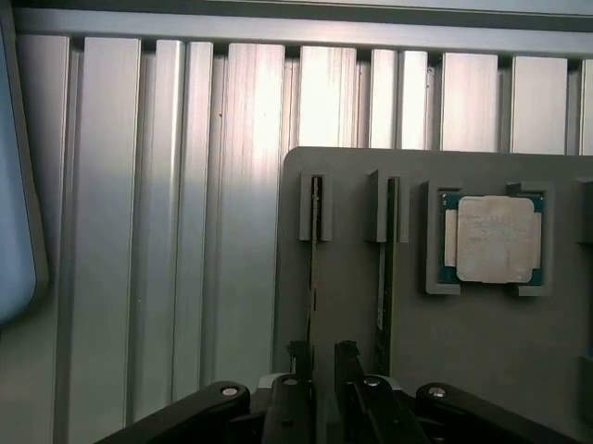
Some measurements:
The real-world width of the square silver processor chip at <497, 238> is close to four centimetres.
Measured from the camera, the thin board at <384, 268> is eighteen centimetres away.
The camera depth at the square silver processor chip at <497, 238> is eighteen centimetres.
